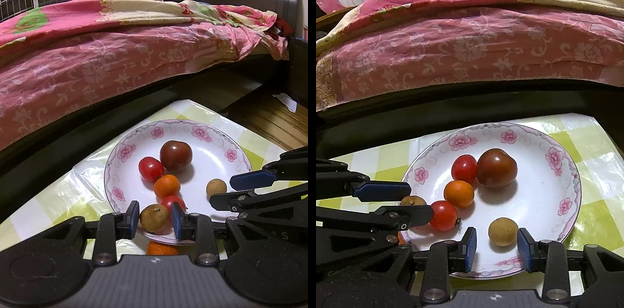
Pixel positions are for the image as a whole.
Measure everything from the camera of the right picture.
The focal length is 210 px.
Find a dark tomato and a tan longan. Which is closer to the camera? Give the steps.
Dark tomato: at (496, 168), depth ≈ 19.9 cm
Tan longan: at (503, 231), depth ≈ 15.9 cm
Comparison: 15.9 < 19.9
Closer: tan longan
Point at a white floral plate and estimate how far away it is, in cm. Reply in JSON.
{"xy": [569, 175], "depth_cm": 19.4}
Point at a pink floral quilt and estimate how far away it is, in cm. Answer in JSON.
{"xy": [496, 47], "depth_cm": 23.2}
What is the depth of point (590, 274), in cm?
7.1
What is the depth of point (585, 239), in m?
0.18
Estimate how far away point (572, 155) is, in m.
0.24
